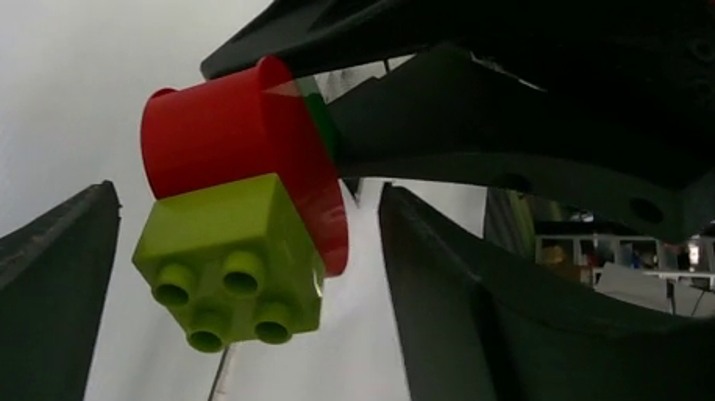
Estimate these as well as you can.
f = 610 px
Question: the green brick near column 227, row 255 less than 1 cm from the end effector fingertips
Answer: no

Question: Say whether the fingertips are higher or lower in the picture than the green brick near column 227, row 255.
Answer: higher

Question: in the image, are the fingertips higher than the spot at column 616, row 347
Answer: yes

